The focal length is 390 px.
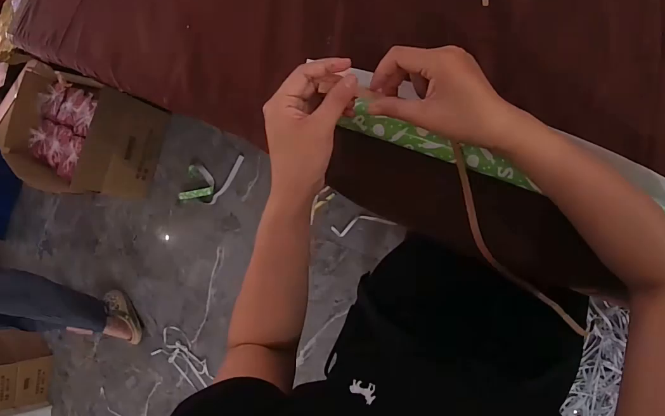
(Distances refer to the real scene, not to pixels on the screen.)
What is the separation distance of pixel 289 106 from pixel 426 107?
11.2 centimetres

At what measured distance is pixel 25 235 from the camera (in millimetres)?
1733

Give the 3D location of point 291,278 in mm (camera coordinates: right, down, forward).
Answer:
(-38, 69, 373)

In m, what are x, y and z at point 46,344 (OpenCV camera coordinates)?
(-1.461, 0.793, 1.556)

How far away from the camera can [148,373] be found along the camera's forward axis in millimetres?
1363

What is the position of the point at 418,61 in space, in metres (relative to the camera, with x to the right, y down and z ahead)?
(0.069, -0.111, 0.282)

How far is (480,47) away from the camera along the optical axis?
14.16 inches

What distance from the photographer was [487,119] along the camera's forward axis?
273mm

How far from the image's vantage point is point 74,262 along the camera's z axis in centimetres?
156.5

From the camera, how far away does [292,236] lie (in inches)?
13.74

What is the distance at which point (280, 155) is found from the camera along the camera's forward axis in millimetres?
324

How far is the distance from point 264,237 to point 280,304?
0.246 ft

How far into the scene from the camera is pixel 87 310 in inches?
63.08

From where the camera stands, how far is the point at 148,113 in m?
1.264
